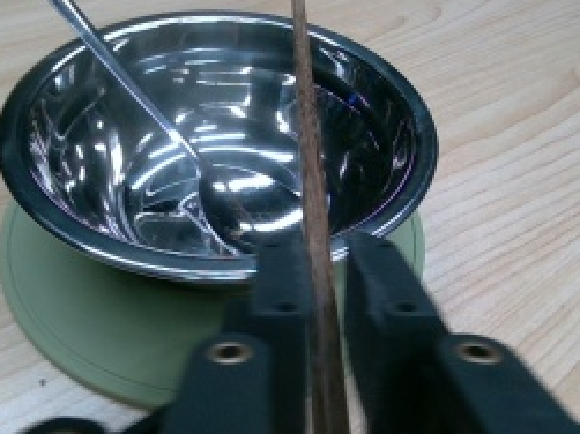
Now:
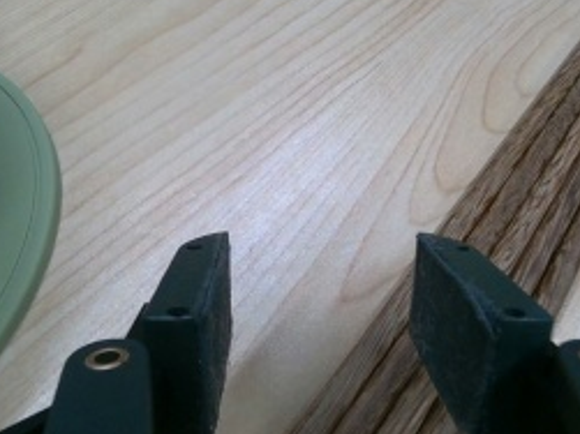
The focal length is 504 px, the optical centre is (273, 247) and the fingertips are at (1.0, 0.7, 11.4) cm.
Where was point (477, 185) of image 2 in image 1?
out of view
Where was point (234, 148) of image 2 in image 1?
[539, 234]
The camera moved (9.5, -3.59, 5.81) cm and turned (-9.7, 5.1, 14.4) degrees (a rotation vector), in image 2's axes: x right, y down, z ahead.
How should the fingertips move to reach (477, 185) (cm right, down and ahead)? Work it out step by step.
Match in image 1: out of view, so can't triangulate
Depth ~ 14.3 cm
Right of the camera = (x - centre x) * depth / focal length = (477 - 273) * 14.3 / 504 = 5.8 cm
Down from the camera = (y - centre y) * depth / focal length = (185 - 247) * 14.3 / 504 = -1.8 cm
From the fingertips = (right, down, depth) - fingertips = (5.8, -1.8, 14.3) - (1.0, 0.7, 11.4) = (4.8, -2.5, 2.9) cm
Between the fingers? no
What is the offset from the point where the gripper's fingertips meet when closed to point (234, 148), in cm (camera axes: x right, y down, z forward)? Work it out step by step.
Match in image 1: (539, 234)
Lens distortion: small
With the camera's turn undone = (539, 234) rotated by (9.7, -5.1, -14.4) degrees = (469, 90)
Shift in x = 469 - 234 = 235 px
Pixels from centre = 469 - 273 = 196 px
Depth = (focal length * move right - pixels from centre * move ahead) / shift = (504 * 9.5 - 196 * 5.81) / 235 = (4788 - 1138.76) / 235 = 3649.24 / 235 = 15.5 cm
Right of the camera = (x - centre x) * depth / focal length = (234 - 273) * 15.5 / 504 = -1.2 cm
Down from the camera = (y - centre y) * depth / focal length = (148 - 247) * 15.5 / 504 = -3.0 cm
From the fingertips = (right, down, depth) - fingertips = (-1.2, -3.0, 15.5) - (1.0, 0.7, 11.4) = (-2.2, -3.7, 4.1) cm
Between the fingers? no
